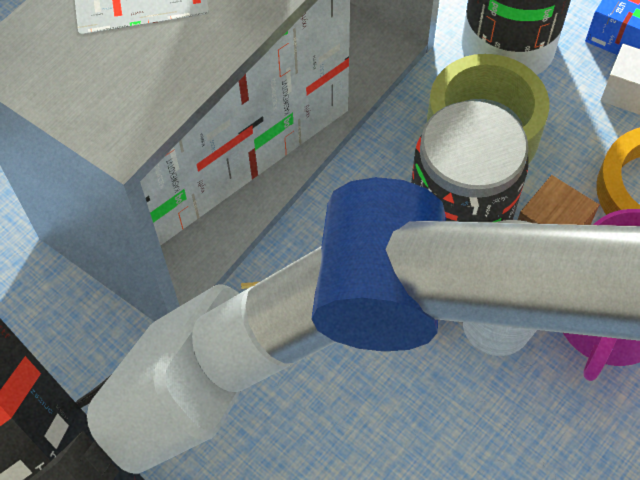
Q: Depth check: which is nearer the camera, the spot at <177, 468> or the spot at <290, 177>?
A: The spot at <177, 468>.
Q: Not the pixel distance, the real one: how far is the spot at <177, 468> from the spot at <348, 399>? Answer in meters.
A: Around 0.138m.
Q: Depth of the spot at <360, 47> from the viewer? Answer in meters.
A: Around 0.906m.
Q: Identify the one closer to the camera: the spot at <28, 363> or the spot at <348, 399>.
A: The spot at <28, 363>.
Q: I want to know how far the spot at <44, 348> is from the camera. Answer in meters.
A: Around 0.776m.
